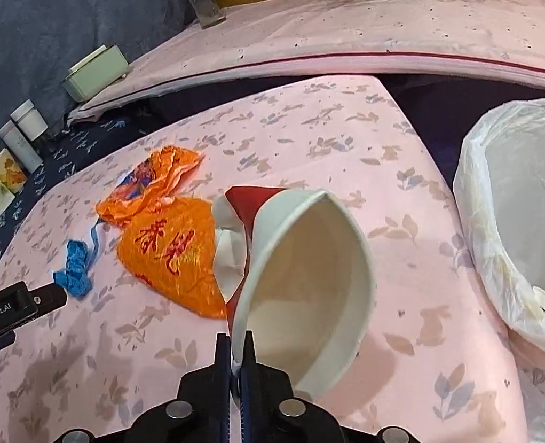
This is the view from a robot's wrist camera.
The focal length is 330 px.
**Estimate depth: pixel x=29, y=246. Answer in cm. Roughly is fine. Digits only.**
43

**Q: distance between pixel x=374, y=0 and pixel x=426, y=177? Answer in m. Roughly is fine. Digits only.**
0.60

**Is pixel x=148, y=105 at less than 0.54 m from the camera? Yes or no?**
No

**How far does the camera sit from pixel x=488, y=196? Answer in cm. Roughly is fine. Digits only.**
18

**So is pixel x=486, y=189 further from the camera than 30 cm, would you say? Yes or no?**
No

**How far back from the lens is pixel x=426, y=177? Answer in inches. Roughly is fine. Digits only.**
9

